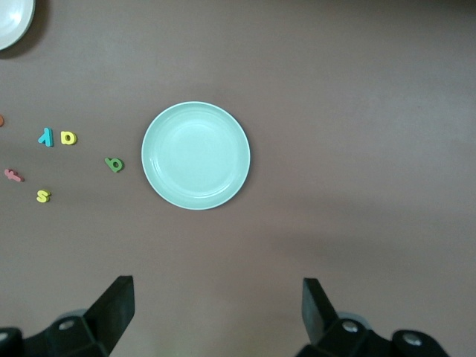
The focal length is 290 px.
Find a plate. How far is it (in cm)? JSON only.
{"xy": [195, 146], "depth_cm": 54.3}
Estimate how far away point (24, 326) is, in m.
0.63
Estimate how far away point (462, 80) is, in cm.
52.2
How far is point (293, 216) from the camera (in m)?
0.57
